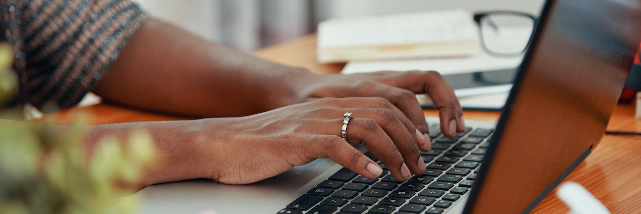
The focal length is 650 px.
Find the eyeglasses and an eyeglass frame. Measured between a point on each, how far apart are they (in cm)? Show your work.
Eyeglasses: pixel (505, 31), depth: about 80.4 cm
Eyeglass frame: pixel (489, 13), depth: about 77.4 cm
Difference in the image plane: about 3.4 cm
Depth difference = 80.4 - 77.4 = 3.0 cm
Straight-line distance = sqrt(difference in the image plane^2 + depth difference^2) = sqrt(3.4^2 + 3.0^2) = 4.5 cm
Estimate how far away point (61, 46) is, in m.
0.610
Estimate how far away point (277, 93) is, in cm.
59.0
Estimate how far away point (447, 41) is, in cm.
71.2
